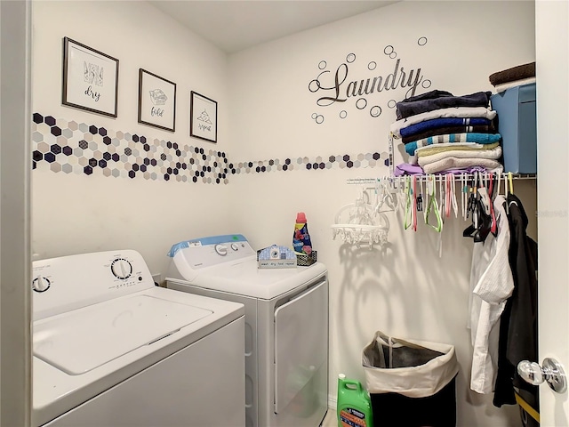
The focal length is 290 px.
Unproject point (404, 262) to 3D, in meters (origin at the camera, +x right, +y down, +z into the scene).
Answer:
(0.71, 0.29, 1.74)

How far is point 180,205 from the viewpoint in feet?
6.31

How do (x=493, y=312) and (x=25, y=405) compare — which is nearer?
(x=25, y=405)

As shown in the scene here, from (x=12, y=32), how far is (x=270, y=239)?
6.05ft

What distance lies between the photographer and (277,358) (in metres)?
1.36

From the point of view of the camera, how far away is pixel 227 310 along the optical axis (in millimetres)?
1187

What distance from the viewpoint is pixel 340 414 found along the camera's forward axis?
1.71 metres

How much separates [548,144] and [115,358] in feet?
3.94

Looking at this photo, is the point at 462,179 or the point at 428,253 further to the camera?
the point at 428,253

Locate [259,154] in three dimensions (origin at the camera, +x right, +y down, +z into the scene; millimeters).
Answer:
(-190, -444, 2207)

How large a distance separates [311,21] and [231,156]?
1082 mm

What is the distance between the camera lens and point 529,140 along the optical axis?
1.21 meters

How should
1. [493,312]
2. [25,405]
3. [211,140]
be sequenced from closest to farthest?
[25,405] → [493,312] → [211,140]

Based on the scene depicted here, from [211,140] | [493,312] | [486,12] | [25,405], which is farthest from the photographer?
[211,140]

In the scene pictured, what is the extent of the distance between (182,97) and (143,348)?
1.60 m

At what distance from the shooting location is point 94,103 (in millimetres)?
1457

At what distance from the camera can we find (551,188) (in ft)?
2.08

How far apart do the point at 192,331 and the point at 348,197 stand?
49.2 inches

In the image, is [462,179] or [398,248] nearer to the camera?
[462,179]

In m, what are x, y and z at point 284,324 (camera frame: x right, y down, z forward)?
(0.00, 0.53, 1.40)

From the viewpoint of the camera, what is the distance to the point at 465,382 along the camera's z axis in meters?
1.61

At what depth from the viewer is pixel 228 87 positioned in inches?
92.4

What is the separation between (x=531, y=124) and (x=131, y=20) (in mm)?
2038
